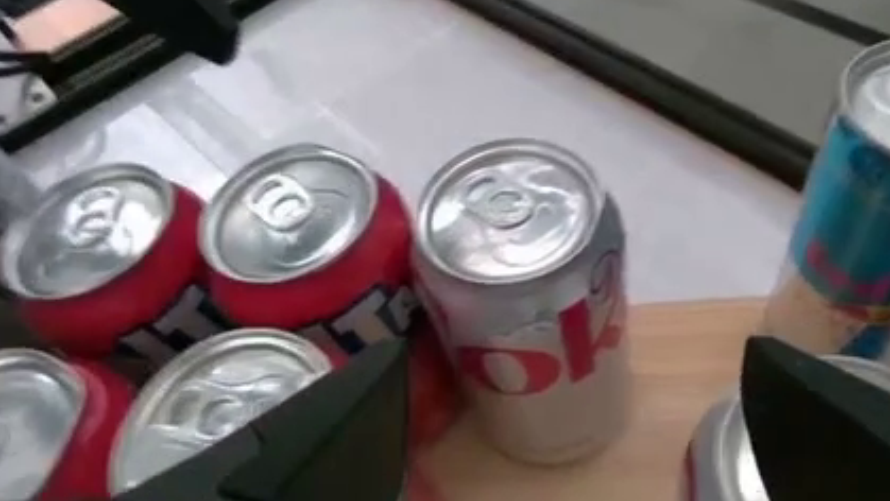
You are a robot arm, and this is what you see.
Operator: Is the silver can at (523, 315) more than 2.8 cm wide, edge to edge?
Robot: Yes.
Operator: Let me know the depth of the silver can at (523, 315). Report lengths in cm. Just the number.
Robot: 18.9
